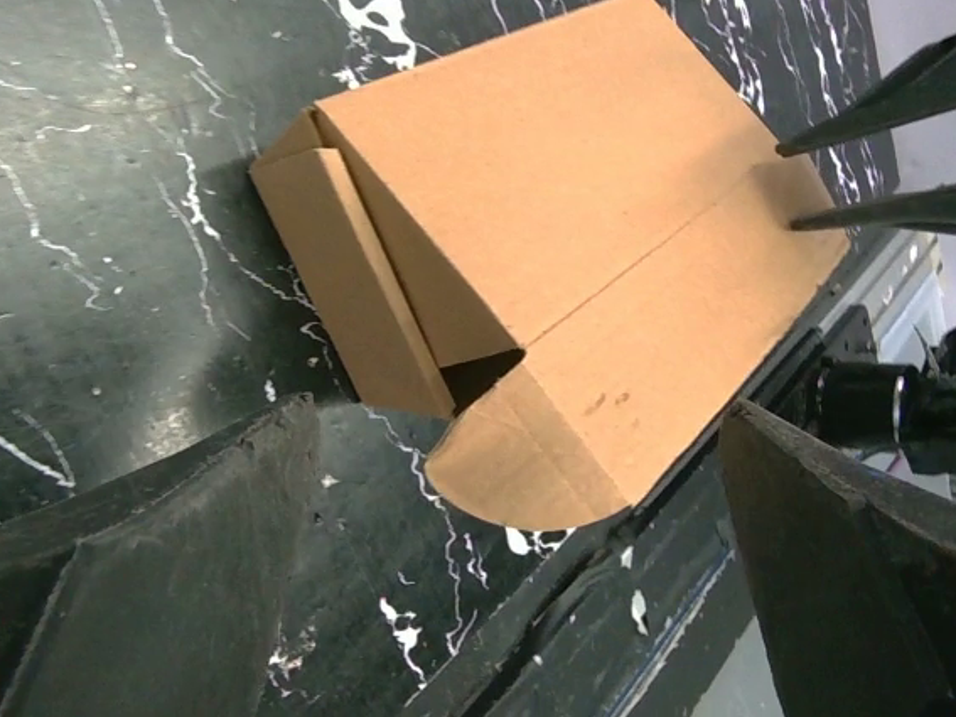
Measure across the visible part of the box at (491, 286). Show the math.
Physical size: about 19.0 cm
Endpoints: (370, 403), (715, 73)
Size in the image = sqrt((715 - 370)^2 + (403 - 73)^2) = 477 px
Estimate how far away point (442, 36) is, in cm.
29.4
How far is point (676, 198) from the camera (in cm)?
25.3
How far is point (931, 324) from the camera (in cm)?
71.0
